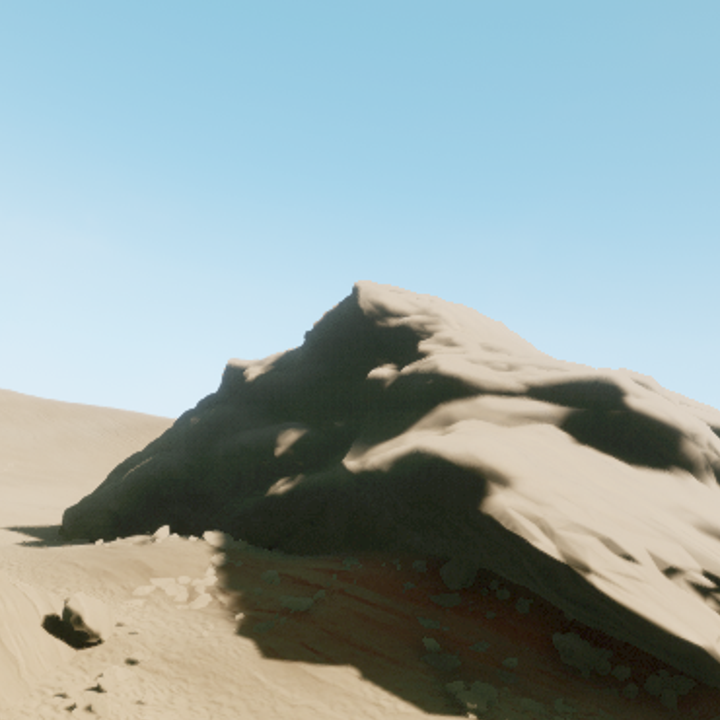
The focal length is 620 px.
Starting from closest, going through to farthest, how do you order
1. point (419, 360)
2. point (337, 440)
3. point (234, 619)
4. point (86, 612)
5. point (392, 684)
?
point (392, 684) < point (86, 612) < point (234, 619) < point (337, 440) < point (419, 360)

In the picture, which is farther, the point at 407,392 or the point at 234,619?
the point at 407,392

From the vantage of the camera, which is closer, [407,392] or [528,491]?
[528,491]

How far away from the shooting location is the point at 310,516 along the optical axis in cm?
2997

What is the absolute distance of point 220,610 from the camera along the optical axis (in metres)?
22.1

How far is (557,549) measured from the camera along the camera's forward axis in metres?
19.5

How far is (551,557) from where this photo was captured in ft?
63.5

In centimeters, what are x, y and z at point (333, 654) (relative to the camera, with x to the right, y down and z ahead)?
(-86, 885, 1858)

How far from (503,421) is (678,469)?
7185mm

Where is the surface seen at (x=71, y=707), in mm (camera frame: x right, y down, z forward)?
(-6979, 8360, 14283)

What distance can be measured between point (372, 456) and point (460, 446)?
17.1 feet

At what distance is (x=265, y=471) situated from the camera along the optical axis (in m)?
33.0

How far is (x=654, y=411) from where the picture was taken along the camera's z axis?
2898cm

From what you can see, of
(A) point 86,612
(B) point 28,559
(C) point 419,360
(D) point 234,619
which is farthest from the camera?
(C) point 419,360

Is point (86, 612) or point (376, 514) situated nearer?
point (86, 612)

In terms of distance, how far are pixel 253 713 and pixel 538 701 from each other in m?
7.54

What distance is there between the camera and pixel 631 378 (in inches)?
1283

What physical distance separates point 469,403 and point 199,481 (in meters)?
16.8

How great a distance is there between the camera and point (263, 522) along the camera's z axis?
31.1 m

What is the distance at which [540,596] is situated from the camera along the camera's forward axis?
2169cm

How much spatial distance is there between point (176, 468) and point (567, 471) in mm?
23649

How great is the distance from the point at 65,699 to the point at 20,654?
7.70ft

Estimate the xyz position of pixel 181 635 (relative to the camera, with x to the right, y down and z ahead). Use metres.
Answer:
(-5.85, 8.97, 19.69)
